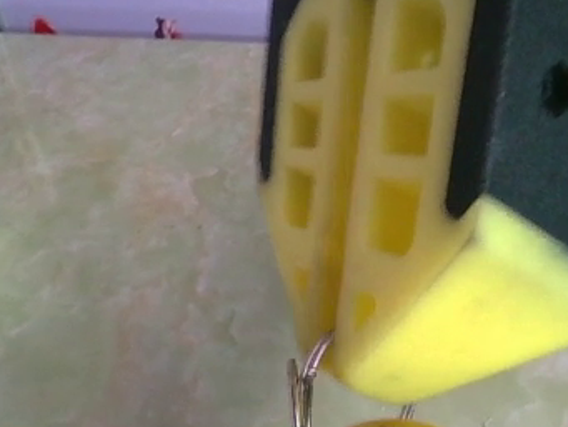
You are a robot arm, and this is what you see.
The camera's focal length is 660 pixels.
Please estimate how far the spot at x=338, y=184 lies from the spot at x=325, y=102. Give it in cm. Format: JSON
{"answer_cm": 1.3}
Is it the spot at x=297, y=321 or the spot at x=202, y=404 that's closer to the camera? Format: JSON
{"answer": "spot at x=297, y=321"}
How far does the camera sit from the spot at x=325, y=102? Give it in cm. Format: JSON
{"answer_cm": 10.2}
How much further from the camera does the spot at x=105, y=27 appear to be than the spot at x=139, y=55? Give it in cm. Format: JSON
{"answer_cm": 11.7}
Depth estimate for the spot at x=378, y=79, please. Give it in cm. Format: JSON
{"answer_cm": 9.2}
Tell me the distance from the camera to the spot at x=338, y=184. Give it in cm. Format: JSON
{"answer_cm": 10.0}
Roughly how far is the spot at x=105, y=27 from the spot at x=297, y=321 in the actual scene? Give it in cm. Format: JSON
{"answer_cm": 79.8}
